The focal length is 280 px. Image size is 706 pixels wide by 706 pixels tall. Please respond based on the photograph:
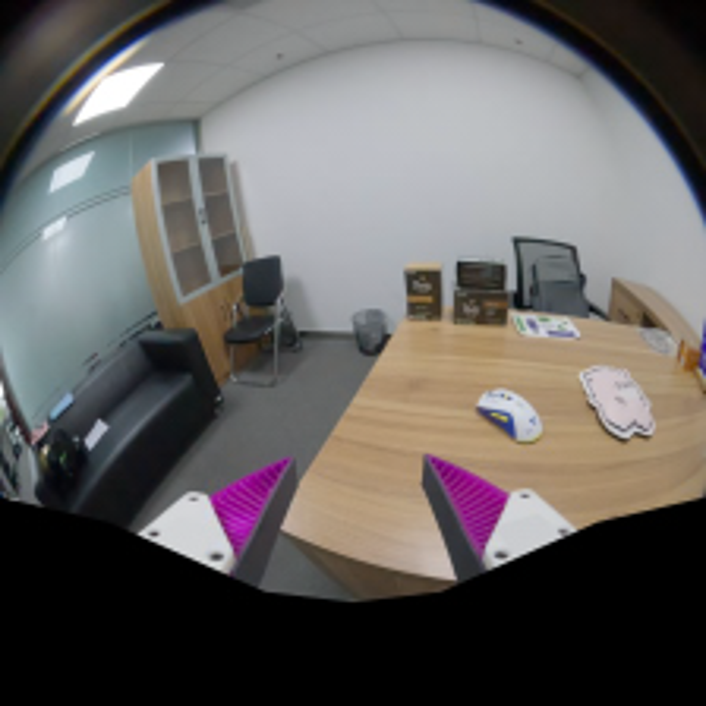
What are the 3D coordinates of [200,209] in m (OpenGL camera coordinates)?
(-1.163, 1.081, -1.641)

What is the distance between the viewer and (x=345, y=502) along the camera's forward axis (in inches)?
12.31

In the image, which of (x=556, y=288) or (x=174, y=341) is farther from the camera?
(x=174, y=341)

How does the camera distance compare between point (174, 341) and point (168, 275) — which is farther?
point (168, 275)

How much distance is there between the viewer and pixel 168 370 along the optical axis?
5.007ft

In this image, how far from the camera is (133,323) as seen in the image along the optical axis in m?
1.688

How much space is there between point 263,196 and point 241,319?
3.550ft

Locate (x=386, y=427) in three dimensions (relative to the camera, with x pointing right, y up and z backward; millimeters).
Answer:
(52, -119, -426)

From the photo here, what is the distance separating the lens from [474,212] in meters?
1.535

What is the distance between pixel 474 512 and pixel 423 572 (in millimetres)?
208

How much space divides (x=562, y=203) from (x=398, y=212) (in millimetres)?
1206

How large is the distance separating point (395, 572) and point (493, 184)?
196.6cm

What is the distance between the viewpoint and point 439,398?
463mm

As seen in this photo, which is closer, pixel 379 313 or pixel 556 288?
pixel 556 288

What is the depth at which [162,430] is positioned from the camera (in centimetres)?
119.1

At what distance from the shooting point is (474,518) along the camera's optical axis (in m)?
0.086

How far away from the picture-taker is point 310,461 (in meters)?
1.259

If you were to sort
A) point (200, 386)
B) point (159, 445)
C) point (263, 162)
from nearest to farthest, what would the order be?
point (159, 445) < point (200, 386) < point (263, 162)

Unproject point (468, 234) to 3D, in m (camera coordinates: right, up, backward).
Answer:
(0.771, 0.791, -1.626)

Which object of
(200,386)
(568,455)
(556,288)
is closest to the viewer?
(568,455)

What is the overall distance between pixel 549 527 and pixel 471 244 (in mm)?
1919

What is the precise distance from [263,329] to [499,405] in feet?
5.876

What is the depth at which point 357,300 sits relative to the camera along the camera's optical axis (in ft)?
7.167
